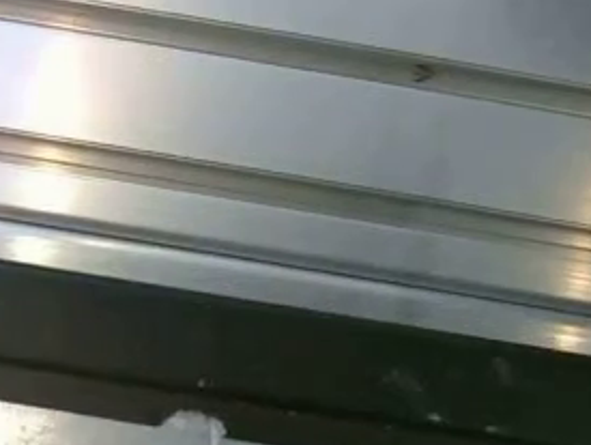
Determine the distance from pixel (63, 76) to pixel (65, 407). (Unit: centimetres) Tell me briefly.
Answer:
About 19.3 cm, straight-line.
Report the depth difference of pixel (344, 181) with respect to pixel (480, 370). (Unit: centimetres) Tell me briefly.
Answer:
Roughly 18.1 cm.
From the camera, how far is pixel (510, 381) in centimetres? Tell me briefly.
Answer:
About 7.1 cm from the camera.
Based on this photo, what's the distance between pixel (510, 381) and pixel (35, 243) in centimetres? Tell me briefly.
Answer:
Estimated: 19.2 cm.
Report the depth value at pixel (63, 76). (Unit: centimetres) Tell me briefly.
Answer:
Its depth is about 24.8 cm.
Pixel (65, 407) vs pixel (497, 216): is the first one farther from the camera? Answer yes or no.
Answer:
no
